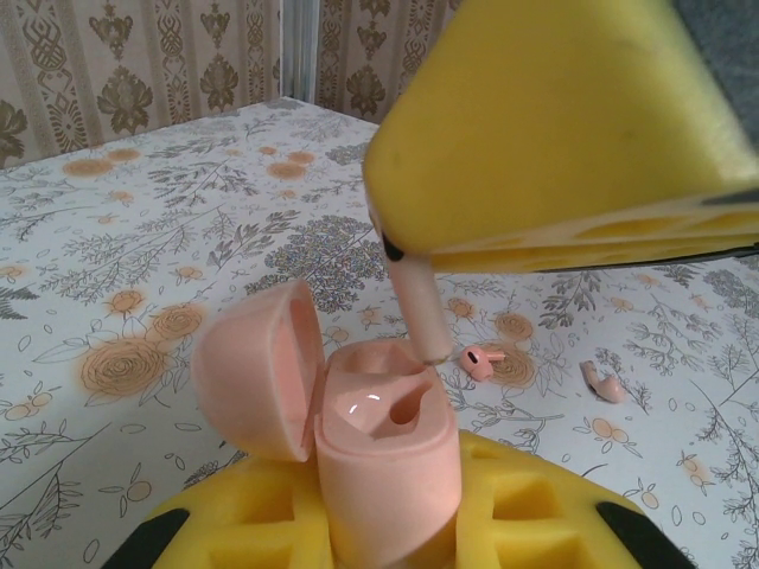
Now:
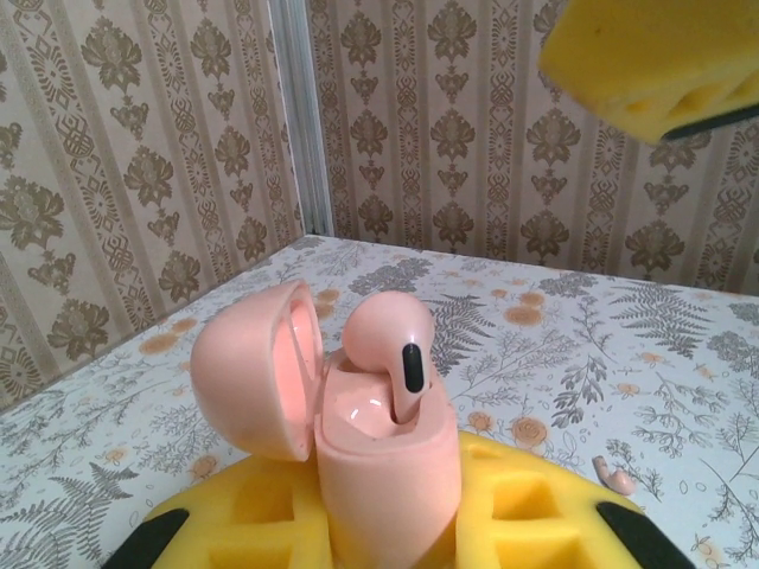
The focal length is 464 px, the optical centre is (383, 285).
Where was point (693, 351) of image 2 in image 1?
[689, 281]
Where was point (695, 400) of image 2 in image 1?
[689, 326]
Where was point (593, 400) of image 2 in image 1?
[584, 308]
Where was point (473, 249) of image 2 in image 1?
hidden
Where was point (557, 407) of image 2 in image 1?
[546, 308]
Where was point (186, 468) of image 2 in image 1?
[103, 300]
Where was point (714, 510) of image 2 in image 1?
[702, 430]
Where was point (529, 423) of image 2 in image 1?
[514, 319]
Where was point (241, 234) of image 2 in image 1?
[207, 73]
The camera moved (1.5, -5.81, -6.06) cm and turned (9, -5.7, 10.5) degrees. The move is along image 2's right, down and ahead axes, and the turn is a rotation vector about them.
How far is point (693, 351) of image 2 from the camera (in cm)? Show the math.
Same point in image 1: (689, 281)
Lens distortion: small
With the camera's turn undone = (689, 281) rotated by (-9, 5.7, -10.5) degrees = (761, 292)
Parallax in x = 761 - 693 = 68 px
Pixels from centre = 761 - 383 = 378 px
Depth = (focal length · move right - pixels from centre · move ahead) / parallax = (464 · 1.5 - 378 · (-6.06)) / 68 = (696 - (-2290.68)) / 68 = 2986.68 / 68 = 43.9 cm
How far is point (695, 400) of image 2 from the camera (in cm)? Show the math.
Same point in image 1: (689, 326)
Lens distortion: small
With the camera's turn undone = (689, 326) rotated by (-9, 5.7, -10.5) degrees = (776, 340)
Parallax in x = 776 - 695 = 81 px
Pixels from centre = 776 - 383 = 393 px
Depth = (focal length · move right - pixels from centre · move ahead) / parallax = (464 · 1.5 - 393 · (-6.06)) / 81 = (696 - (-2381.58)) / 81 = 3077.58 / 81 = 38.0 cm
